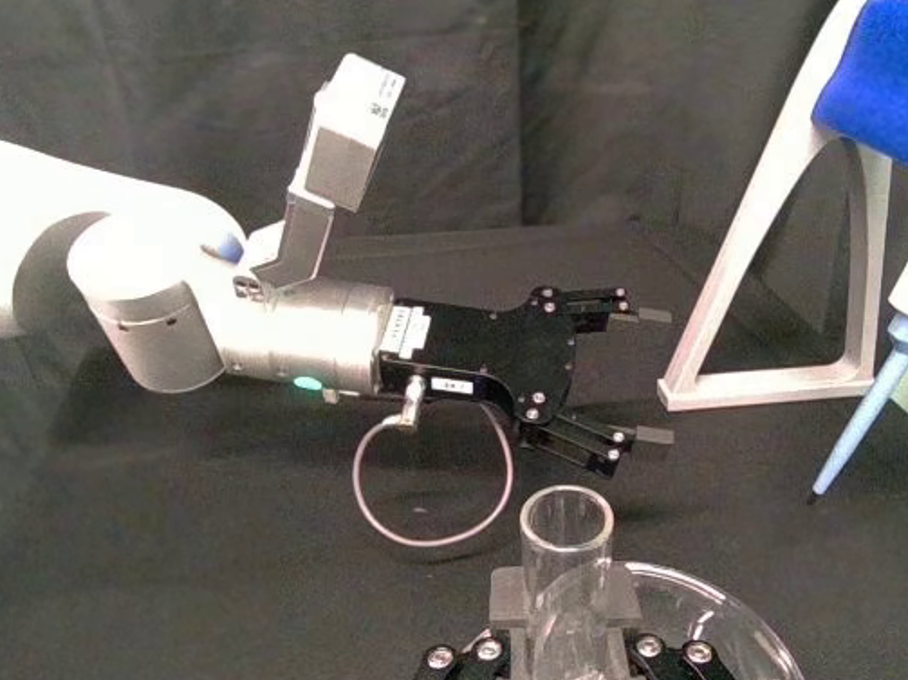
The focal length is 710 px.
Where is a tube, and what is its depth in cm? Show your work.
Location: (567, 522)
Opposite edges: (528, 610), (606, 609)
Size in pixels = sqrt((606 - 528)**2 + (610 - 609)**2) = 78 px
Actual size ~ 1.6 cm
Distance = focal length * actual size / size in pixels = 710 * 1.6 / 78 = 14.6 cm
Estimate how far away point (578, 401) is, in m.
0.524
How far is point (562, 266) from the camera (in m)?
0.718
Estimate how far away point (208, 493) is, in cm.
43.1
